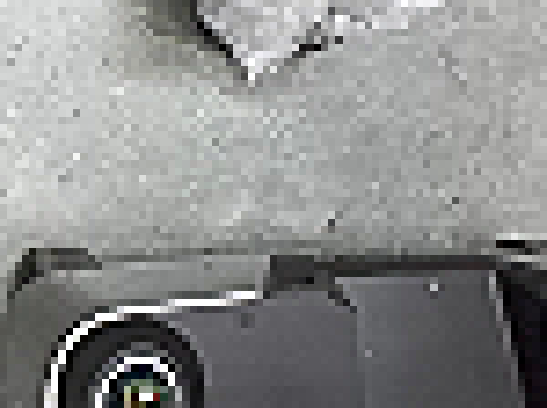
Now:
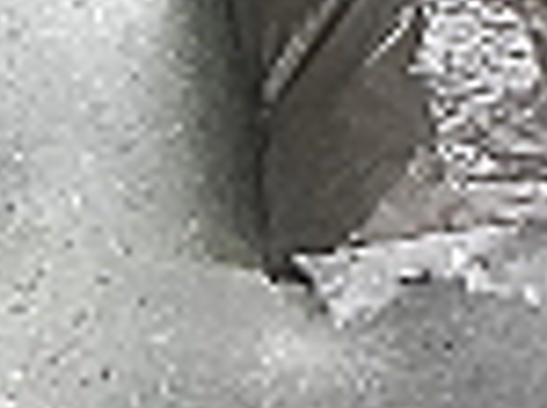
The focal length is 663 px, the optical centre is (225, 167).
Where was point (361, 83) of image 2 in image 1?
out of view
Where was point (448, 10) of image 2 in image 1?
out of view
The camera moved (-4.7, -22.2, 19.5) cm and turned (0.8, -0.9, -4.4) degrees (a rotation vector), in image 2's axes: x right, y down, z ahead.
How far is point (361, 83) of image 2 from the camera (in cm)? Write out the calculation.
Match in image 1: out of view, so can't triangulate
Depth by eye ≈ 38.8 cm
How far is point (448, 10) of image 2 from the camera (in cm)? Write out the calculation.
Match in image 1: out of view, so can't triangulate
Depth by eye ≈ 38.5 cm
